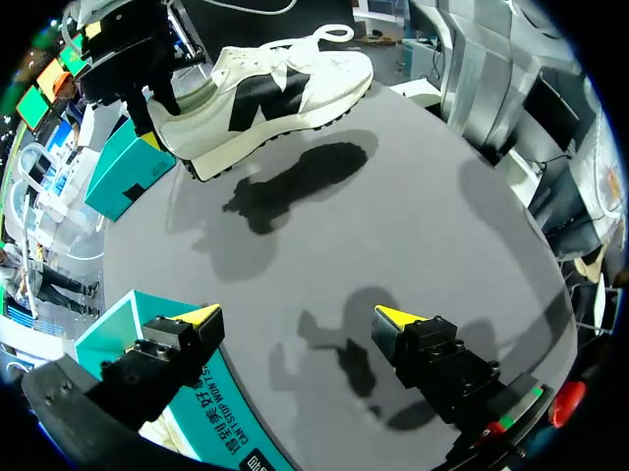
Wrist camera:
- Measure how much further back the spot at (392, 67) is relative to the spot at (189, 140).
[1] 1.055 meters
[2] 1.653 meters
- 2
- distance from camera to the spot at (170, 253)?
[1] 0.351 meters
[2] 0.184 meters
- 1
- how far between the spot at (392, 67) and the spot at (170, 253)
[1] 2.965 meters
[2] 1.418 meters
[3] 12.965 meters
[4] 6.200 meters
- 1
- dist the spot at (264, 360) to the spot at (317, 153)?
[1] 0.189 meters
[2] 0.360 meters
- 2
